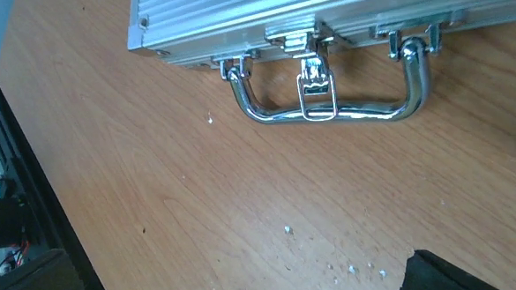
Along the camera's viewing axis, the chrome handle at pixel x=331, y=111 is 18 cm out.
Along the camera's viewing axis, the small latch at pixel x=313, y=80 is 17 cm out.
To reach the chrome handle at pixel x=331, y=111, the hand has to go right.
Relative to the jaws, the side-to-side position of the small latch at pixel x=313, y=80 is 4 cm to the right.
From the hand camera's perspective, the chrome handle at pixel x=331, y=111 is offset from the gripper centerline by 1 cm up.
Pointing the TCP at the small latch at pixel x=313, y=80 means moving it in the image up.
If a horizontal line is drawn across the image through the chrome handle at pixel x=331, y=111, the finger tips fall below it.
